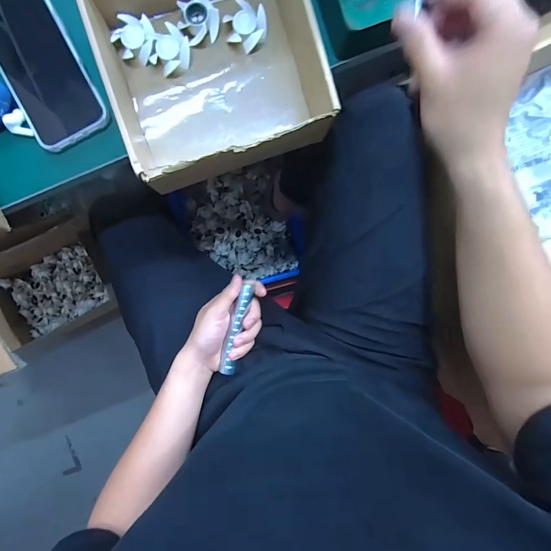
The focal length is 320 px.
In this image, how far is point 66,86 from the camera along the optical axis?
365 millimetres

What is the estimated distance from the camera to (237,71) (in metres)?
0.365

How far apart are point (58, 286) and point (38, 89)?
0.756 metres

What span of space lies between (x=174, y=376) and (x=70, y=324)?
0.782 metres

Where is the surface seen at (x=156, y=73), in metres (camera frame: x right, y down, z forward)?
(-0.133, -0.223, 0.361)

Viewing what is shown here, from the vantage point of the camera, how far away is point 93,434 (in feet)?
3.667

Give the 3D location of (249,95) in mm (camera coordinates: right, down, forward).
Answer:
(-30, -199, 366)

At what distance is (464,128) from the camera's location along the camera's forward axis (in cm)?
27.6

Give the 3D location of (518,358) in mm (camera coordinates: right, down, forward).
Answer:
(233, 81, 324)

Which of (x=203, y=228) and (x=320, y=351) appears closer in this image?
(x=320, y=351)

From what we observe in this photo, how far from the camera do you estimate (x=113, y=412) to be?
1158 millimetres

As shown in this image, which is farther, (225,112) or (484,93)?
(225,112)

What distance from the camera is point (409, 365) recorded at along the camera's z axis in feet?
1.480

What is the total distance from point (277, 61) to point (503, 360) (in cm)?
39.2

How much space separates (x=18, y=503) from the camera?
1112mm

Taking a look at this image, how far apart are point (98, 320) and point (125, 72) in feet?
3.041

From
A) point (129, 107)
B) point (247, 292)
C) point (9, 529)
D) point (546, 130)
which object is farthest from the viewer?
point (9, 529)

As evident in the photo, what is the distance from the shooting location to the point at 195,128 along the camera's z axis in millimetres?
362

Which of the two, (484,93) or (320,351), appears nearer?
(484,93)

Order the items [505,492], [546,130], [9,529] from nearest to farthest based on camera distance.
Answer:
1. [505,492]
2. [546,130]
3. [9,529]

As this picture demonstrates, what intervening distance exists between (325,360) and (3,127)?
0.474 meters

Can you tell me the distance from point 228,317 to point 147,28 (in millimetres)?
341

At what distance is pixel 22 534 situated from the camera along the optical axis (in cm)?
113.3
